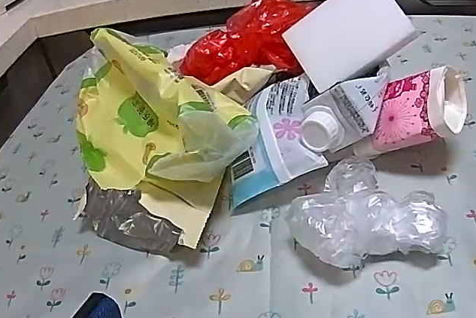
If I flick the white sponge block at x=361, y=25 sideways toward whichever left-or-right border of the image is closest, does it go left or right?
A. right
B. left
A. right
Is the white sponge block at x=361, y=25 more or less of a hazard to an arm working on the left side of the view than to one on the right?
A. more
B. less
B. less
